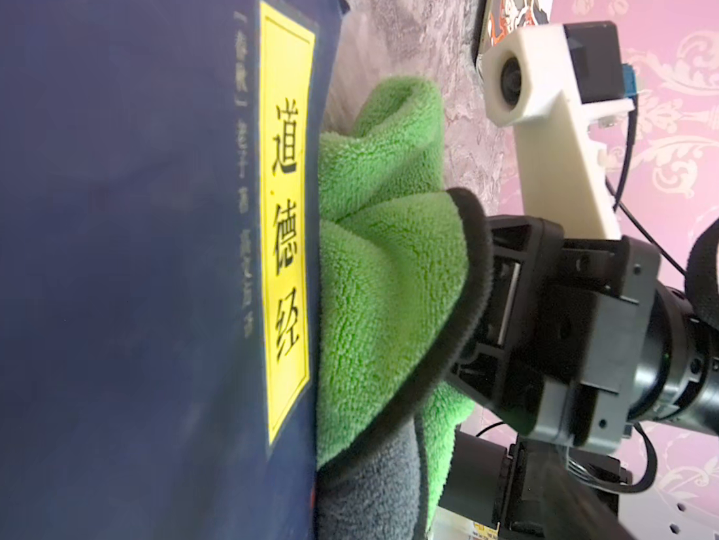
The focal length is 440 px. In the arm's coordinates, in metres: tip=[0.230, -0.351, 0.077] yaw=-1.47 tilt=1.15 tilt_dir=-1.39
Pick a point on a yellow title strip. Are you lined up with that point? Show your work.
Yellow title strip: pixel (287, 264)
Where the gripper would land if it went straight down: (270, 448)
Error right in the image ≈ 0.023 m
Error up in the image ≈ 0.035 m
Image right, in the arm's axes = (cos(yaw), sin(yaw)) = (cos(-1.47), sin(-1.47)) = (0.101, -0.995)
Image up, in the arm's axes = (-sin(yaw), cos(yaw)) = (0.995, 0.101)
Move = error right * image right + error up * image up = 0.023 * (0.101, -0.995) + 0.035 * (0.995, 0.101) = (0.037, -0.019) m
Goal = tip + move = (0.230, -0.351) + (0.037, -0.019) = (0.267, -0.370) m
Length of the move = sqrt(0.037^2 + (-0.019)^2) = 0.042 m
Lined up (within 0.02 m)? 0.042 >= 0.02, so no
